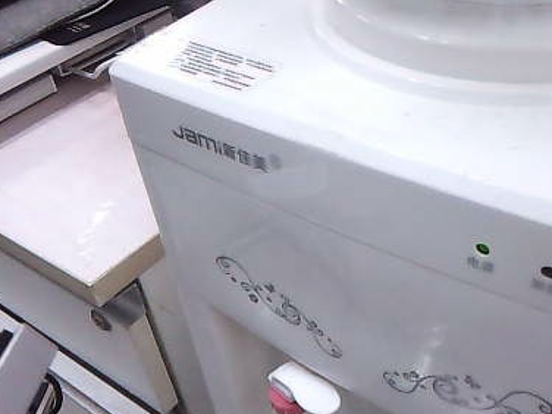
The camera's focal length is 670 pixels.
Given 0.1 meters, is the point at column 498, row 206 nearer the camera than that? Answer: no
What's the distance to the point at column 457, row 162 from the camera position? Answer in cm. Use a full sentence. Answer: The point at column 457, row 162 is at a depth of 24 centimeters.
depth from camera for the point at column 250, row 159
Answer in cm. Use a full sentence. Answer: The point at column 250, row 159 appears at a camera distance of 30 centimeters.
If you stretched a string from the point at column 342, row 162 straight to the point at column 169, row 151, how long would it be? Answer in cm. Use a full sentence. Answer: distance from the point at column 342, row 162 to the point at column 169, row 151 is roughly 11 centimeters
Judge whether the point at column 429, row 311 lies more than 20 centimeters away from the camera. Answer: yes
